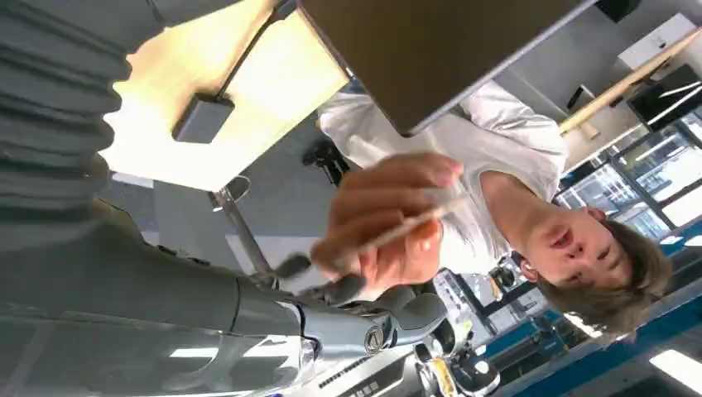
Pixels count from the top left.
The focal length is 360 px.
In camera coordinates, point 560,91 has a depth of 2293 millimeters.
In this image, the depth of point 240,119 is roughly 494 millimeters.
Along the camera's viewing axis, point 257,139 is 553 millimeters out.
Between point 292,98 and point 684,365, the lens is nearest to point 292,98.
